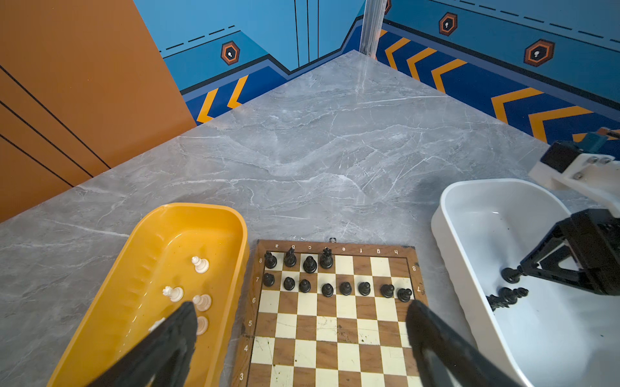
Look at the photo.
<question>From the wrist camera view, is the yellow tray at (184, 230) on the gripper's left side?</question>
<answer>yes</answer>
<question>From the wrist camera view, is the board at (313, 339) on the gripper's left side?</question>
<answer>no</answer>
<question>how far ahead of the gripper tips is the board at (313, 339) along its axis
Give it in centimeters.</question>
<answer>Approximately 10.0 cm.</answer>
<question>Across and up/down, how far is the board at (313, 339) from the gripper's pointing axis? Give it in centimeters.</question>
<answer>To center the board at (313, 339) on the tool axis, the gripper moves 1.6 cm right and 18.5 cm down.</answer>
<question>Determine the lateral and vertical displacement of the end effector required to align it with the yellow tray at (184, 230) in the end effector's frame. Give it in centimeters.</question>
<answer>It's 19.3 cm left and 13.1 cm down in the gripper's frame.</answer>
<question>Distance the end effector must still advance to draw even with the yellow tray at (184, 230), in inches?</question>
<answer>Around 9.3 in forward.</answer>
